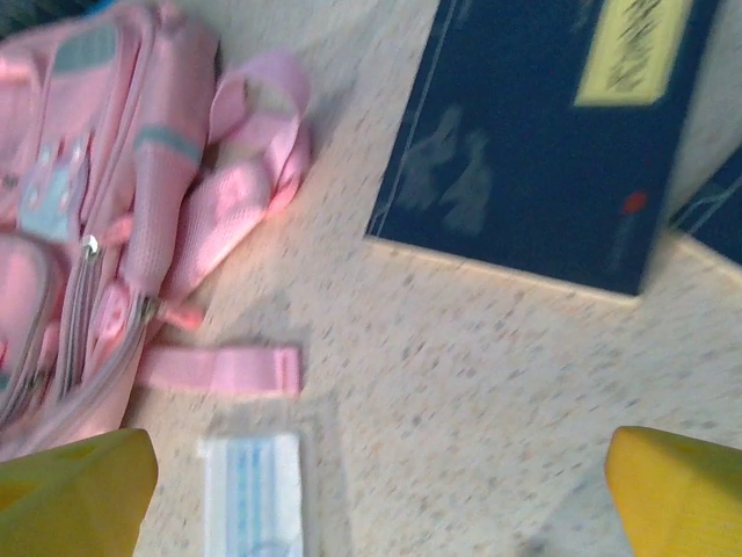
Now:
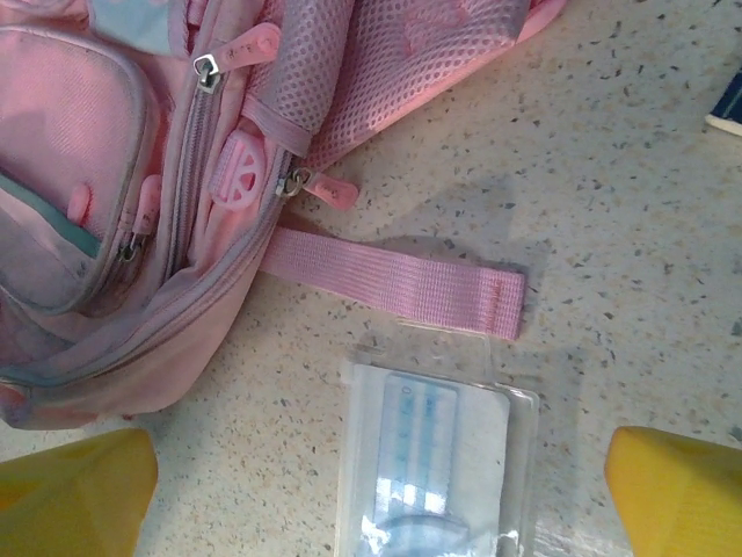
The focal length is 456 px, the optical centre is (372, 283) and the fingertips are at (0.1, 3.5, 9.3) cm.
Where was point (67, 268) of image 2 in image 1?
out of view
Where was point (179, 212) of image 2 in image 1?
[72, 346]
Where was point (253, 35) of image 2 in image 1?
[119, 223]
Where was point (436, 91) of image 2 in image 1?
[232, 244]
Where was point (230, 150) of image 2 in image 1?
[106, 298]
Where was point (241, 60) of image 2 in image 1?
[112, 240]
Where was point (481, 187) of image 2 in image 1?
[271, 297]
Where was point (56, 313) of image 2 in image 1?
out of view
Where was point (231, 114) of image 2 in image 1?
[108, 274]
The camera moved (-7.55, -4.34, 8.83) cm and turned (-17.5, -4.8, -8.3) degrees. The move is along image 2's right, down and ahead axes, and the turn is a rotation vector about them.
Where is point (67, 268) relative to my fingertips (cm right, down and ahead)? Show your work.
Match in image 1: out of view, so can't triangulate
Depth ≈ 24.6 cm
Right of the camera ≈ -16.7 cm
Down from the camera ≈ -0.8 cm
From the fingertips = (right, down, depth) − fingertips = (-16.7, -0.8, 24.6) − (0.1, 3.5, 9.3) = (-16.8, -4.3, 15.3) cm
Between the fingers? no
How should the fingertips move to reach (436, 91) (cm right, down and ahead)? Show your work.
Match in image 1: (232, 244)
Lens distortion: small
With the camera's turn undone = (232, 244) rotated by (17.5, 4.8, 8.3) degrees = (281, 79)
Parallax in x = 281 − 436 = -155 px
Pixels from centre = 281 − 372 = -91 px
Depth = (focal length × move right − pixels from centre × move ahead) / parallax = (456 × (-7.55) − (-91) × 8.83) / (-155) = (-3442.8 − (-803.53)) / (-155) = -2639.27 / (-155) = 17.0 cm
Right of the camera = (x − centre x) × depth / focal length = (436 − 372) × 17.0 / 456 = 2.4 cm
Down from the camera = (y − centre y) × depth / focal length = (91 − 283) × 17.0 / 456 = -7.2 cm
From the fingertips = (right, down, depth) − fingertips = (2.4, -7.2, 17.0) − (0.1, 3.5, 9.3) = (2.3, -10.7, 7.7) cm
Between the fingers? no
